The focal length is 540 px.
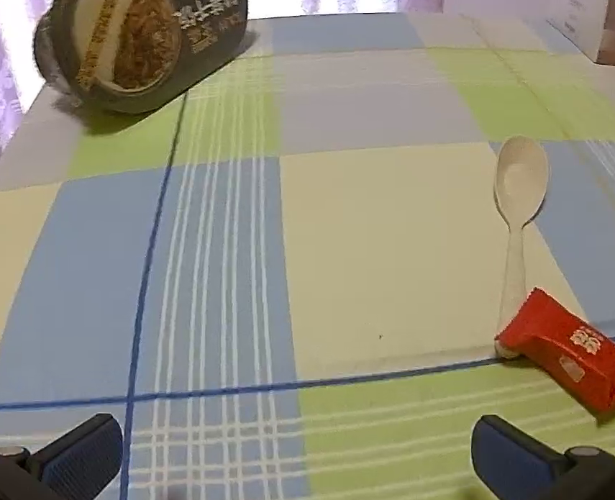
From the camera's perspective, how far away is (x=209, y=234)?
28.8 centimetres

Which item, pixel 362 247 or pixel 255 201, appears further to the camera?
pixel 255 201

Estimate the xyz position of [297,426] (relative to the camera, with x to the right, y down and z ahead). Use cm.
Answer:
(-0.4, 6.9, 20.4)

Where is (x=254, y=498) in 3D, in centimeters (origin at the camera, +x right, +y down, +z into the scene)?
(-1.9, 9.1, 18.1)

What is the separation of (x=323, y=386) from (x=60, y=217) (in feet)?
0.641

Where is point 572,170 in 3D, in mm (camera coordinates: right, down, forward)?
(180, -57, 332)

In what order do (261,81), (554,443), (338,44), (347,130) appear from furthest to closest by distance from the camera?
1. (338,44)
2. (261,81)
3. (347,130)
4. (554,443)

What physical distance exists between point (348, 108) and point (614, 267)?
8.63 inches

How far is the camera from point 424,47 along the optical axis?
1.581 ft

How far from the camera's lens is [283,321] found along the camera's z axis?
243 millimetres

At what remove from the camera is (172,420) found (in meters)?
0.206

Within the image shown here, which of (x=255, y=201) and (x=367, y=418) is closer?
(x=367, y=418)

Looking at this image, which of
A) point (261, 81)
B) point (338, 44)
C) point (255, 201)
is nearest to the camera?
point (255, 201)

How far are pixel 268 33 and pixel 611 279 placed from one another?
0.399 meters

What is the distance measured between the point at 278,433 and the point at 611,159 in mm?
306

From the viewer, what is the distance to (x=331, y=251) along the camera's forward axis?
27.7cm

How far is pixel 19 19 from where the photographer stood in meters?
1.143

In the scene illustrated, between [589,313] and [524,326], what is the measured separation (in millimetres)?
52

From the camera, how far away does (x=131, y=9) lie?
0.354m

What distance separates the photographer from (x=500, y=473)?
113mm

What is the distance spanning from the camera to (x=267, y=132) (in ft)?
1.198

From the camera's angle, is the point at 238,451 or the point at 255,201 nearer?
the point at 238,451

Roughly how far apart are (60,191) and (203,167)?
0.316ft
